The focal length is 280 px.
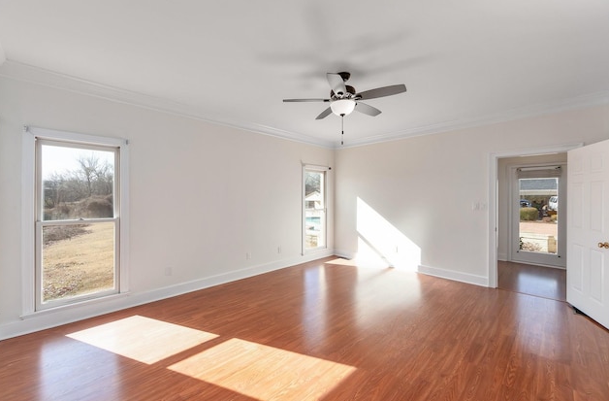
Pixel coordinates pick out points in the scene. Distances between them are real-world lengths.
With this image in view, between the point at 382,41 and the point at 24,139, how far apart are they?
366 centimetres

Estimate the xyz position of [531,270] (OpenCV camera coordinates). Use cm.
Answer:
(444, 136, 536)

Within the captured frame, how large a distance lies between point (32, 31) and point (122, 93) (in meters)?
1.21

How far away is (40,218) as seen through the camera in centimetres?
301

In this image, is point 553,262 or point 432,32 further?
point 553,262

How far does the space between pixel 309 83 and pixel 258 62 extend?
2.36 ft

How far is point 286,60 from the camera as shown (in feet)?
8.81

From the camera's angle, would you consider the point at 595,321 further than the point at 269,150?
No

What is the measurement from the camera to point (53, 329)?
2.97 m

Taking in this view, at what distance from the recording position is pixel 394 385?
211cm

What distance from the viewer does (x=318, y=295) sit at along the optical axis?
13.2 ft

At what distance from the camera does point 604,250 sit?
3062mm

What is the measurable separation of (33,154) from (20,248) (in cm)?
97

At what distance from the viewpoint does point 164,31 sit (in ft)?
7.33

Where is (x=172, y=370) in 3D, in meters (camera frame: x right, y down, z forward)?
(-1.09, 1.40, 2.28)

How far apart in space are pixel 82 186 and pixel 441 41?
4.10 metres

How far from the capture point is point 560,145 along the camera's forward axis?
12.6 ft

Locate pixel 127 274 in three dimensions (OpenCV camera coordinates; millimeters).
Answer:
(-2266, 944, 3545)

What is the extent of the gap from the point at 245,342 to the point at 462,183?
13.8 ft

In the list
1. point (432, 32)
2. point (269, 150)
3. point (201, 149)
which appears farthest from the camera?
point (269, 150)

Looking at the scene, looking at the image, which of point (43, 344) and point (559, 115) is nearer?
point (43, 344)

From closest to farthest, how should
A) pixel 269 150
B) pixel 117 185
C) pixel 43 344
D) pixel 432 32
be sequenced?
pixel 432 32 → pixel 43 344 → pixel 117 185 → pixel 269 150

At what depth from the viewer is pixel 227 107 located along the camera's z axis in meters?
4.11
